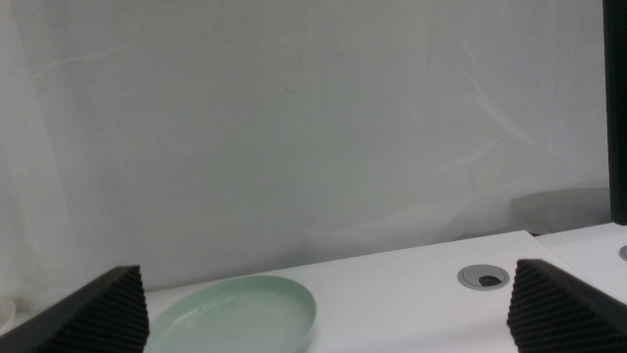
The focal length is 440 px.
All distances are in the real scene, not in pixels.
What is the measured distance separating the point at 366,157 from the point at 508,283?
0.23 meters

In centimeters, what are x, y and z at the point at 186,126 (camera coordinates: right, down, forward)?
(-15.3, -6.7, 56.5)

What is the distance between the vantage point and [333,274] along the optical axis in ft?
1.88

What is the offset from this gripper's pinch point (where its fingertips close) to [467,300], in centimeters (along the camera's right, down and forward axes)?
(16.5, 9.8, 35.6)

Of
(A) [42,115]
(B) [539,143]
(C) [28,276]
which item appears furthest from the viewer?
(B) [539,143]

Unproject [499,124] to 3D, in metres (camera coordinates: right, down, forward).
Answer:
(0.269, -0.077, 0.622)

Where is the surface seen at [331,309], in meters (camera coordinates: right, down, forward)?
(0.028, 0.146, 0.495)

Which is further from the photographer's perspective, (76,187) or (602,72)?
(602,72)

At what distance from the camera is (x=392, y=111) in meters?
0.59

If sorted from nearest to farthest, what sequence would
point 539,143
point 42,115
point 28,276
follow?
point 42,115
point 28,276
point 539,143

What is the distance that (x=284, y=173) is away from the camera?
0.60 meters

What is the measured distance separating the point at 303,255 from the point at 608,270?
0.37 metres

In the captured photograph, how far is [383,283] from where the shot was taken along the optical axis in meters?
0.54

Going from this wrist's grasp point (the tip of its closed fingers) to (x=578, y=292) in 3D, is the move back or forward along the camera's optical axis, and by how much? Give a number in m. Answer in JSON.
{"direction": "back", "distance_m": 0.025}

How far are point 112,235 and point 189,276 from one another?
0.12m

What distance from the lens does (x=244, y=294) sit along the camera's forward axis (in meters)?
0.55

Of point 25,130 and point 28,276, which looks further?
point 28,276

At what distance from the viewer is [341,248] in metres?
0.64

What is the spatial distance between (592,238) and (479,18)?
1.069 feet

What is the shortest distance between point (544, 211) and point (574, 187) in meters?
0.06

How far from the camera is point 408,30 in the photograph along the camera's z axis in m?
0.56

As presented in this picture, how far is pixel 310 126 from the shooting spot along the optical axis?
0.58m

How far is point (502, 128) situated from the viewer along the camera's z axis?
0.62m

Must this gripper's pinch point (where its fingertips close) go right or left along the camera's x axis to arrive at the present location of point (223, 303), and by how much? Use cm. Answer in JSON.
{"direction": "left", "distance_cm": 10.8}

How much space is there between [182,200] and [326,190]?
19.4 centimetres

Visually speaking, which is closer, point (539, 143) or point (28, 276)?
point (28, 276)

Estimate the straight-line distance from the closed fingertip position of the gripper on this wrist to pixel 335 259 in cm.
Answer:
53.0
